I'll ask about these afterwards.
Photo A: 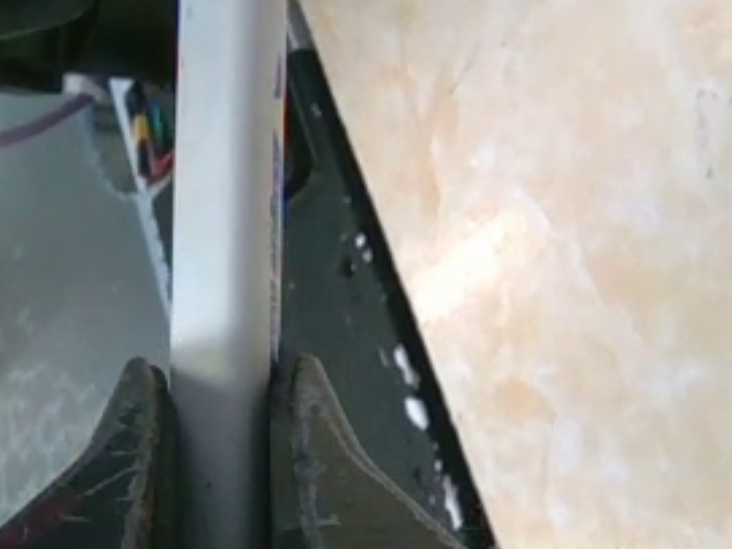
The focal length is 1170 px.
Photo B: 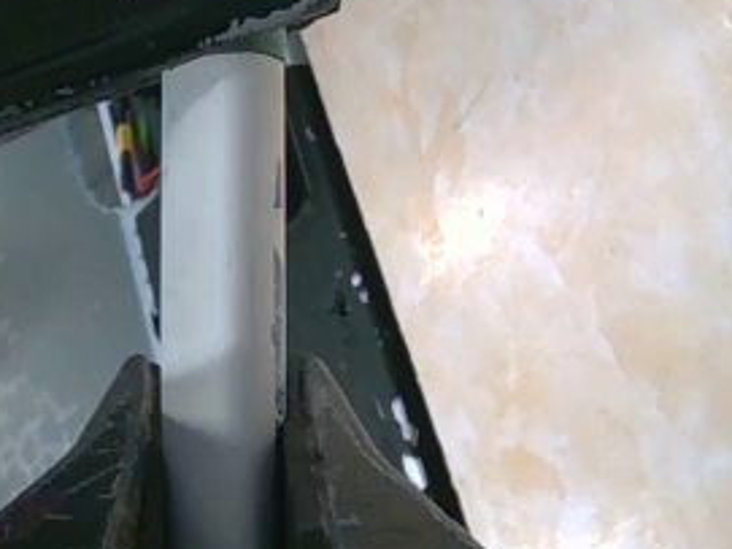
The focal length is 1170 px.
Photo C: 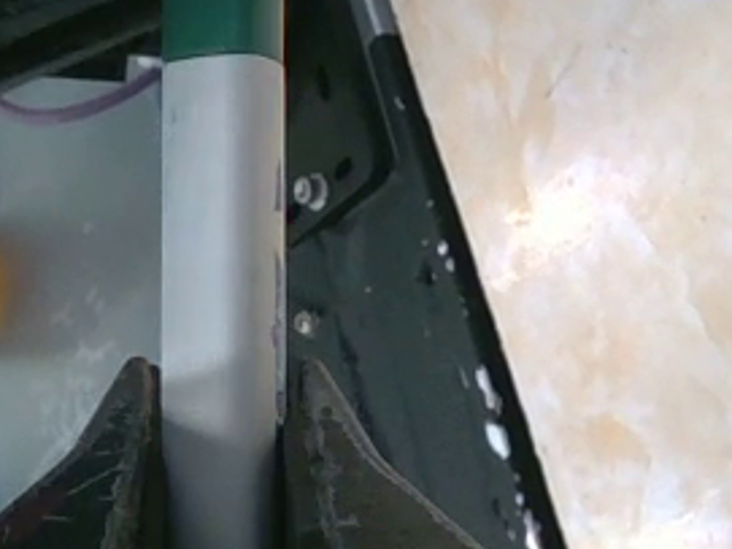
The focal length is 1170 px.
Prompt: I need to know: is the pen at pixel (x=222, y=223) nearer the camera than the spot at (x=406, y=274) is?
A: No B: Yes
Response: B

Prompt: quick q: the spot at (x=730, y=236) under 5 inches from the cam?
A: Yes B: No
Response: B

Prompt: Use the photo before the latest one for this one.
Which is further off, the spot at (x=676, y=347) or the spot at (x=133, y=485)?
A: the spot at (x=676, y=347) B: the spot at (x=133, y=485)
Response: A

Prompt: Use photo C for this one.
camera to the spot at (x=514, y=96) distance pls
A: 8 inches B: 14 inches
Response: B

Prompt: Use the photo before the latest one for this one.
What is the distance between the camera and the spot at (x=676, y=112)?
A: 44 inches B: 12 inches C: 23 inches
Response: B

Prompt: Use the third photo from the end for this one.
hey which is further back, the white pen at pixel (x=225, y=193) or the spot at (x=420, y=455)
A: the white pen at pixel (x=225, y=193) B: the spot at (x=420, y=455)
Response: B

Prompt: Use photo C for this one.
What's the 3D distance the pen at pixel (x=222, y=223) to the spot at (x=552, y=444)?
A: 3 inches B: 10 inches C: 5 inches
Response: B

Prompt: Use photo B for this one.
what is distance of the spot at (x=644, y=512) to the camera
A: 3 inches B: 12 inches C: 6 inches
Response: B

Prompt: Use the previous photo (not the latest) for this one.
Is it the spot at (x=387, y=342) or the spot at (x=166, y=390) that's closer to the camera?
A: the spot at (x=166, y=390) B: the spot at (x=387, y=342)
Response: A

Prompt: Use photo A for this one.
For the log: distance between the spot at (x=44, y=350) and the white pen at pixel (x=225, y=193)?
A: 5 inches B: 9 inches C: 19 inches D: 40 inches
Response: C

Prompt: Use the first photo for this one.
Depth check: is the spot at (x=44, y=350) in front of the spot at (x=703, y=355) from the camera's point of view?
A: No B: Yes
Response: A

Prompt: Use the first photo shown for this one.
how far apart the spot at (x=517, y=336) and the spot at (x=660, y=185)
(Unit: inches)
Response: 3 inches

